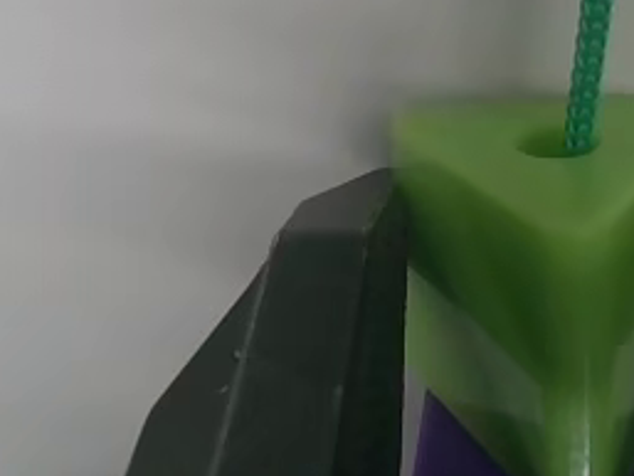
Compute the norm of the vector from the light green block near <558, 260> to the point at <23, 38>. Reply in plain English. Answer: 2.6 inches or so.
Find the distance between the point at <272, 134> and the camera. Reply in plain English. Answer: I'd say 4.3 inches.
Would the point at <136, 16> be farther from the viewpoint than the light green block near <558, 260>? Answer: yes
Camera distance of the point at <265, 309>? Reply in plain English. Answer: I'd estimate 2.8 inches.
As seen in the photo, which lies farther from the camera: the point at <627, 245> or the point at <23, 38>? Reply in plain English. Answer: The point at <23, 38>, I'd say.
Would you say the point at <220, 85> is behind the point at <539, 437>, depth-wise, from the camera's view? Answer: yes
